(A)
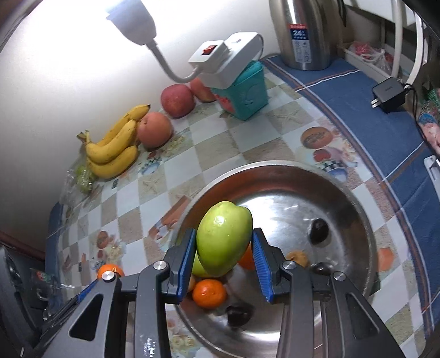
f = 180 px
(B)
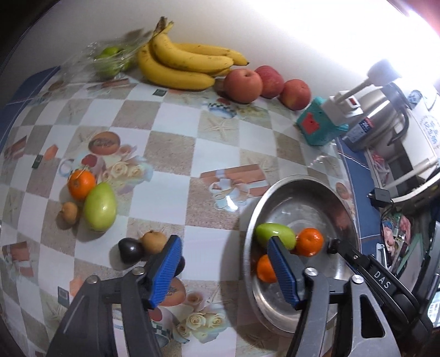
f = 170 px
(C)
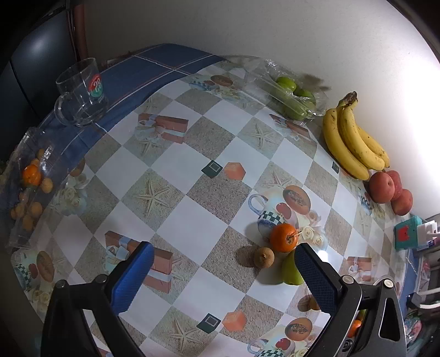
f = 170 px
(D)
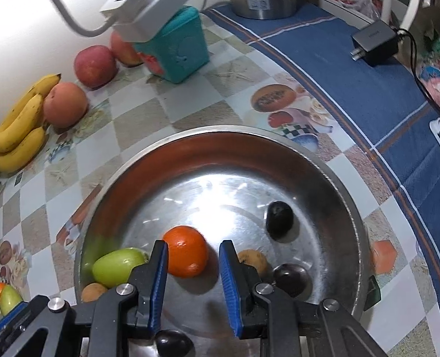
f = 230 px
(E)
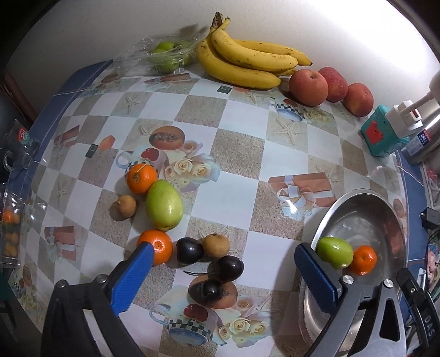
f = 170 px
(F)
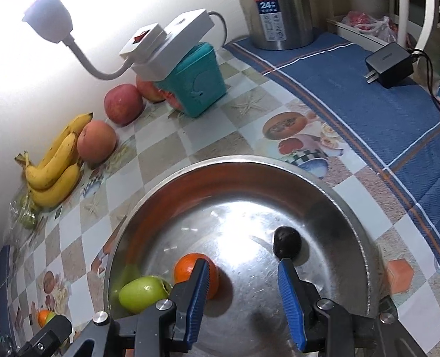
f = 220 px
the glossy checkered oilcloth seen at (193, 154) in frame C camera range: 23.9 cm
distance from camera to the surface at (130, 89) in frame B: 23.1 cm
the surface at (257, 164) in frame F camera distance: 18.3 cm
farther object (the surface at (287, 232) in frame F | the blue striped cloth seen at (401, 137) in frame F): the blue striped cloth seen at (401, 137) in frame F
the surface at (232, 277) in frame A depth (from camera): 18.7 cm
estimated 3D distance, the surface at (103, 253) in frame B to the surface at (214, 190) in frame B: 15.7 cm
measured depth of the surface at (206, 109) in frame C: 27.1 cm
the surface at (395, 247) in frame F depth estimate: 12.9 cm
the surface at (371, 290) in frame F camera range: 10.0 cm
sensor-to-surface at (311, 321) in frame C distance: 17.5 cm
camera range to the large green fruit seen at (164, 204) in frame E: 15.6 cm
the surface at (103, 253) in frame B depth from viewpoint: 14.7 cm
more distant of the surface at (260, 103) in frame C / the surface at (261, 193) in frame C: the surface at (260, 103) in frame C
